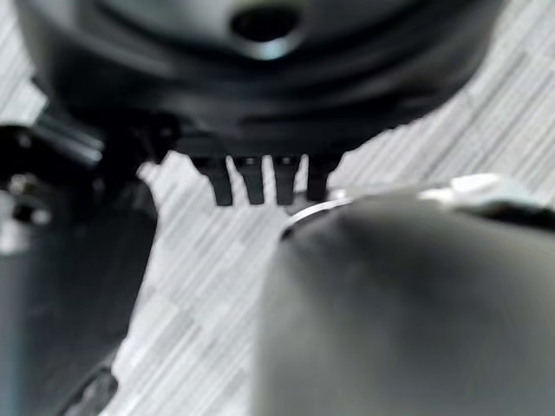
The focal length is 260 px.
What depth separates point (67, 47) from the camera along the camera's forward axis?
0.139ft

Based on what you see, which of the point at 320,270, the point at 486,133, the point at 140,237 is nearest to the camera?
the point at 140,237

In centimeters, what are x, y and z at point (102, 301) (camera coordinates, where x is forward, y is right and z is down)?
(6.5, -4.3, 2.1)

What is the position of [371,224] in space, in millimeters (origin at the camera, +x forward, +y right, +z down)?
(135, 49, 4)

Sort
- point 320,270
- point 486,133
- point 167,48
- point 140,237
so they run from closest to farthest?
point 167,48
point 140,237
point 320,270
point 486,133

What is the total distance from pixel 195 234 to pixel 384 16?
65.1 centimetres

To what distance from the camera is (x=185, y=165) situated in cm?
63.8

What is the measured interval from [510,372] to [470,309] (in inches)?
0.76

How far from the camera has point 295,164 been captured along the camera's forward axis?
0.100m

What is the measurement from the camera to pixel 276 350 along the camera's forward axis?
0.380 ft

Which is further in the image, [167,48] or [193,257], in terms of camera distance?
[193,257]

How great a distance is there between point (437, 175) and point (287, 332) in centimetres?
61.6

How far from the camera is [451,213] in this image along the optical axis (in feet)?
0.285

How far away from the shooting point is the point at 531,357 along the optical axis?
6.7 cm

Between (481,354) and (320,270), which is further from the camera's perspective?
(320,270)

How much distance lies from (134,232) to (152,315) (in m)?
0.740

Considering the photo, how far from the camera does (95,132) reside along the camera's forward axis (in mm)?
53

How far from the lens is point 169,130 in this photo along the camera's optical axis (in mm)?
61

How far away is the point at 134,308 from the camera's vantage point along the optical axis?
77 mm

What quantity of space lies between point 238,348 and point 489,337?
0.673 meters

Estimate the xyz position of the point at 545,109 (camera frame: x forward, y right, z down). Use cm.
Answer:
(55.7, 58.2, -23.2)

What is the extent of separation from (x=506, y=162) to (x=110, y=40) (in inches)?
29.99

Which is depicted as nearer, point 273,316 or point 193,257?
point 273,316
